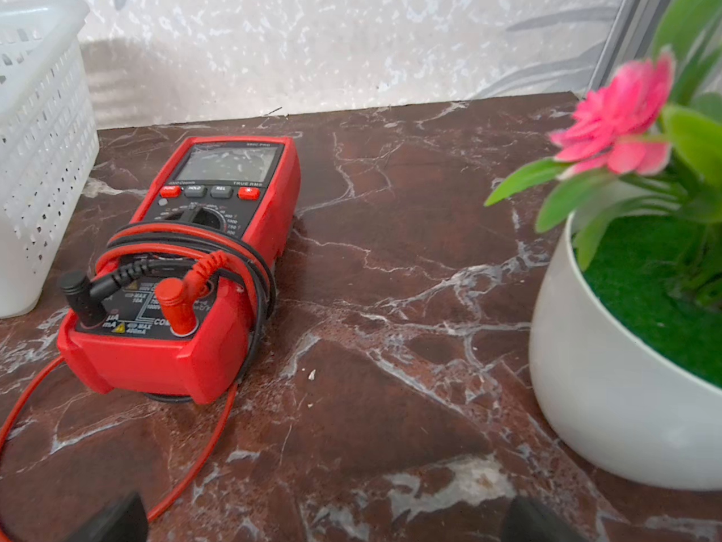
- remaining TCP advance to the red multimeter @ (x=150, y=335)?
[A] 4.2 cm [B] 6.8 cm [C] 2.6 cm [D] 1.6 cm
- B
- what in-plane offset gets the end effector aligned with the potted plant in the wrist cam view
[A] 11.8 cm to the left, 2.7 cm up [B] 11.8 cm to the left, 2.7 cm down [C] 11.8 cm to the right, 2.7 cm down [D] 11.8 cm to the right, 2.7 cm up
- D
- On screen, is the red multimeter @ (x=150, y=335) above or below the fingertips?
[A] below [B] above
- B
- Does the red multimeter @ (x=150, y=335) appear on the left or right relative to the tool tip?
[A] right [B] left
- B
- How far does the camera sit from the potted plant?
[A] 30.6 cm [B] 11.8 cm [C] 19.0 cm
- B
